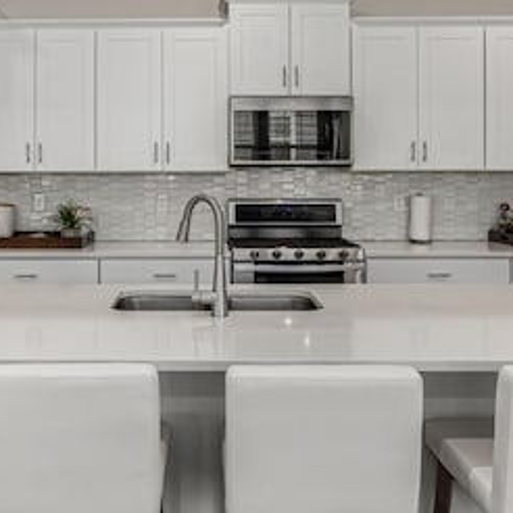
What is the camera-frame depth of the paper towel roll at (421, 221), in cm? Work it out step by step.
Edge pixels: (419, 192), (419, 243)
True span across the view ≈ 32.3 cm
Span in the image = 243 − 192 = 51 px
Focal length ≈ 800 px
Distance = focal length × true span ÷ span in the image = 800 × 32.3 ÷ 51 = 506.7 cm
